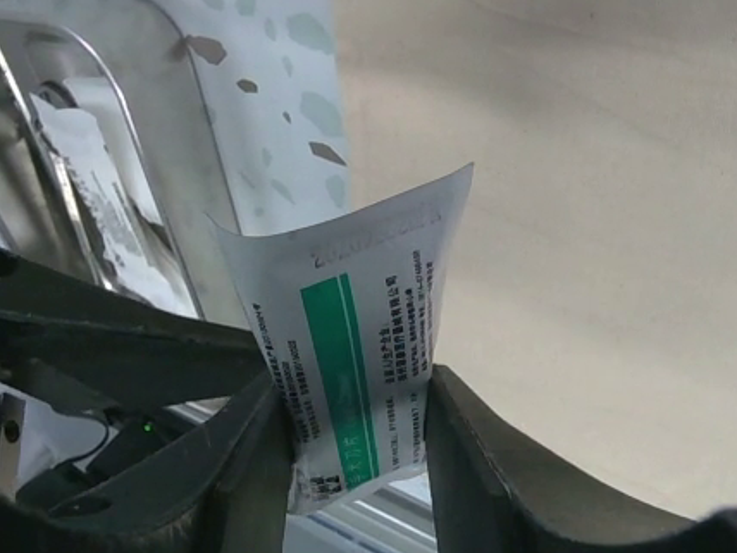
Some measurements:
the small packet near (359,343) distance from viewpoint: 4.6 inches
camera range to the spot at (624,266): 9.2 inches
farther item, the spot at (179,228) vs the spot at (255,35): the spot at (179,228)
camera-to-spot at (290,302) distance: 4.2 inches
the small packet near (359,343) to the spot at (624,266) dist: 5.9 inches
